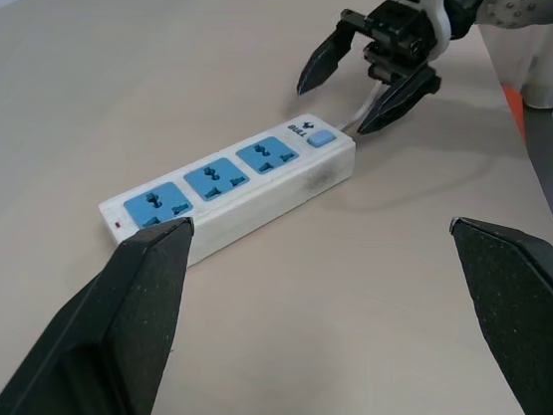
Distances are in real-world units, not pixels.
[request] Tell me the distance between pixel 494,106 and pixel 238,337. Use a full sentence.
[reply] The 3D distance between pixel 494,106 and pixel 238,337 comes to 33.9 cm.
[request] camera to pixel 308,314 distance pls
Use a full sentence.
[reply] The estimated depth of pixel 308,314 from the camera is 23.2 cm.
[request] please estimate depth for pixel 53,228
Use a full sentence.
[reply] The camera is separated from pixel 53,228 by 29.3 cm.
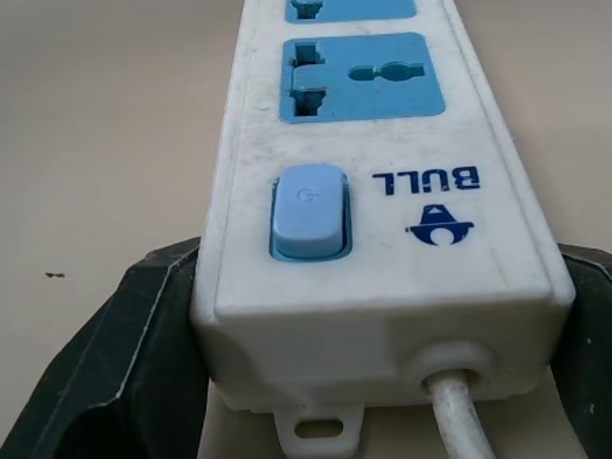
[request] Tell me the distance between pixel 343,123 and pixel 97,353. Use a full sentence.
[reply] The 3D distance between pixel 343,123 and pixel 97,353 comes to 5.9 cm.
[request] camera to pixel 343,123 distance pls
Use a full sentence.
[reply] The estimated depth of pixel 343,123 from the camera is 10.1 cm.
[request] please estimate depth for pixel 241,112
Use a full sentence.
[reply] The camera is separated from pixel 241,112 by 10.7 cm.
